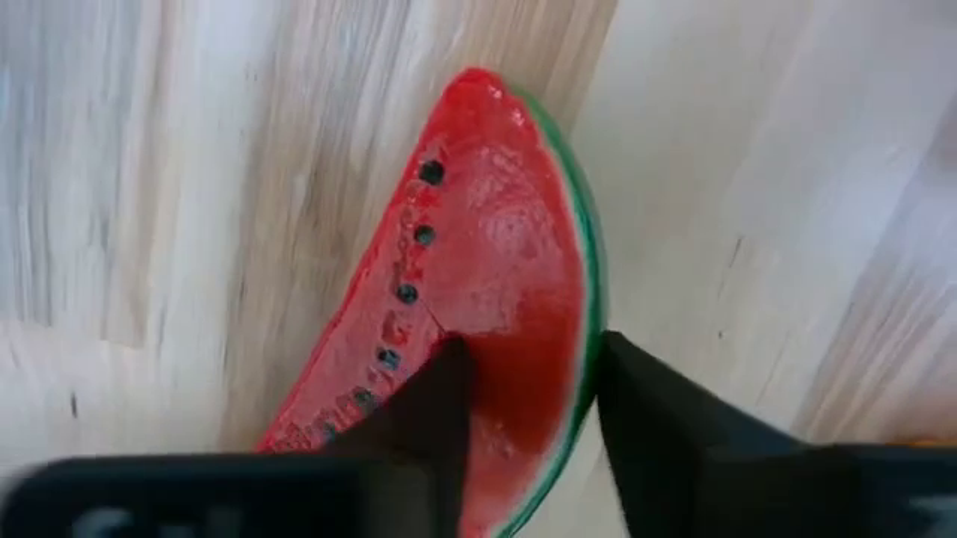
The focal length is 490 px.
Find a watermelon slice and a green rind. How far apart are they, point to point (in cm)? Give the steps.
Watermelon slice: at (480, 269), depth ≈ 9.7 cm
Green rind: at (586, 214), depth ≈ 9.0 cm
Offset in the image plane ≈ 2.2 cm
Depth offset = 9.7 - 9.0 = 0.7 cm
Straight-line distance = sqrt(offset in the image plane^2 + depth offset^2) = sqrt(2.2^2 + 0.7^2) = 2.3 cm
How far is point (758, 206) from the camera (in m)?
0.12
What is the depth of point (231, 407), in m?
0.14
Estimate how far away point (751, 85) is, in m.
0.12
